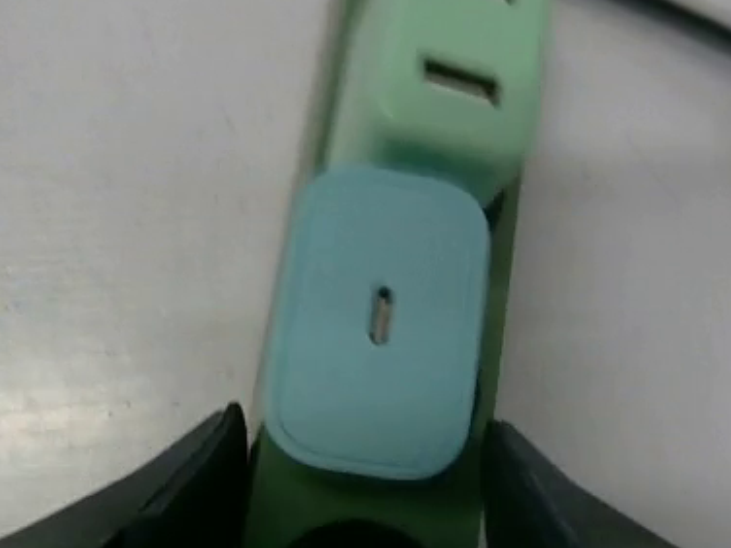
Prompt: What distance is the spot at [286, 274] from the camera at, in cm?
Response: 10.3

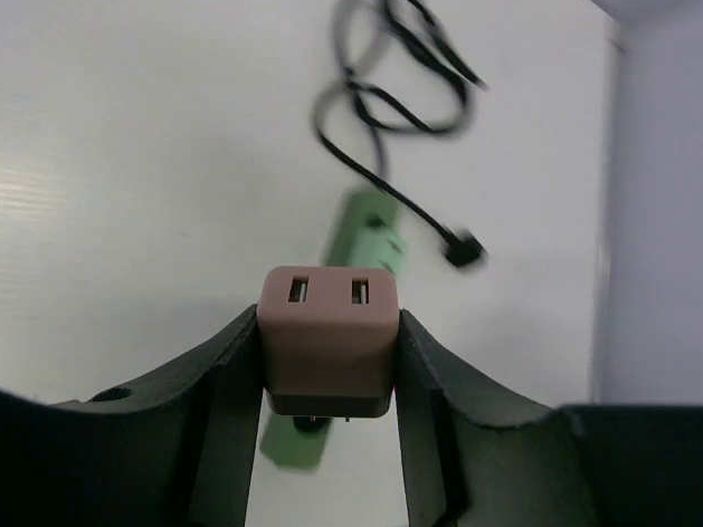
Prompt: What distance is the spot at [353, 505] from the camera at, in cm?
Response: 42.0

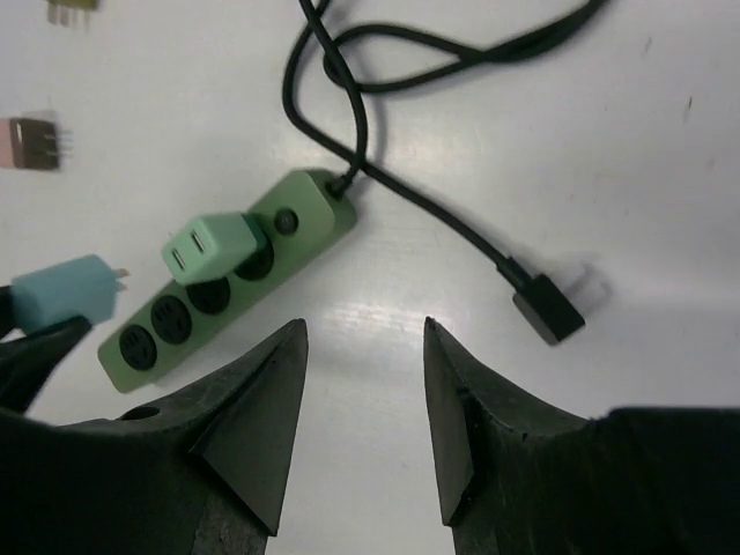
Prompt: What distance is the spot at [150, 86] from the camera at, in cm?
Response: 33.7

